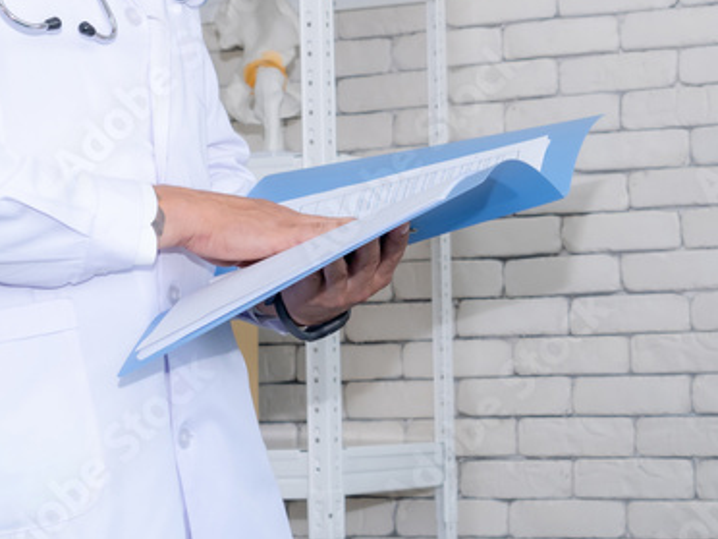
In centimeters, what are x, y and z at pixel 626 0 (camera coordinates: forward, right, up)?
(299, 47, 48)

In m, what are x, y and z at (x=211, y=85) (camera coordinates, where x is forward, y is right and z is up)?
(1.96, -0.16, 0.21)

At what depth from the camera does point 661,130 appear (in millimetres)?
2954

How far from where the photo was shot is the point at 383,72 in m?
3.19

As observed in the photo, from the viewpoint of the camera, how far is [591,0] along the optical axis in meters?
3.02

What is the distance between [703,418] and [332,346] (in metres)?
0.65

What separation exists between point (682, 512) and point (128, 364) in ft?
5.46

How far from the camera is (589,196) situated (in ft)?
9.89

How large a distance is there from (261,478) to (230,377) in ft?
0.35

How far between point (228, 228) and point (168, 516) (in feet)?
0.92

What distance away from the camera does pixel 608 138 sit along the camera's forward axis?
118 inches

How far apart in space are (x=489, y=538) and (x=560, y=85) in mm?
823

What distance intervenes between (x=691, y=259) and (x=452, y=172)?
1.45 metres

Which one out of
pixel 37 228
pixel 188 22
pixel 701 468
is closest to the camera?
pixel 37 228

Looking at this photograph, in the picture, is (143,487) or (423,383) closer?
(143,487)

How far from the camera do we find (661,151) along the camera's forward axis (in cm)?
295

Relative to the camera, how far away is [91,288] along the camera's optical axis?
5.40 feet

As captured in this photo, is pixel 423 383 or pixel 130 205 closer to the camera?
pixel 130 205

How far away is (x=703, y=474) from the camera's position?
9.58 ft

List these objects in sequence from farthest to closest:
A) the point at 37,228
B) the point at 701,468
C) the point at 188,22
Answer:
the point at 701,468 → the point at 188,22 → the point at 37,228

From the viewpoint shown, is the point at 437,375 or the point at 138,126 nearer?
the point at 138,126

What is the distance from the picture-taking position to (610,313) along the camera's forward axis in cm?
301

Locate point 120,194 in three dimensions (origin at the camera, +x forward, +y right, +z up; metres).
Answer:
(1.55, -0.21, 0.07)
